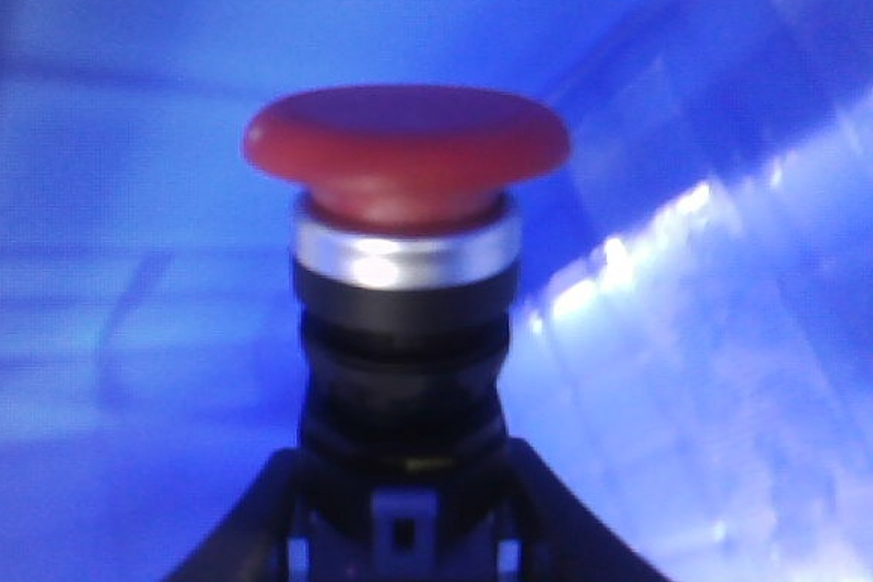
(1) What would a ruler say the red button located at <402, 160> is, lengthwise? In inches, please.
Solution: close to 1.4 in
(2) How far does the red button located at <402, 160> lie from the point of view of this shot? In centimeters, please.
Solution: The depth is 7.7 cm.
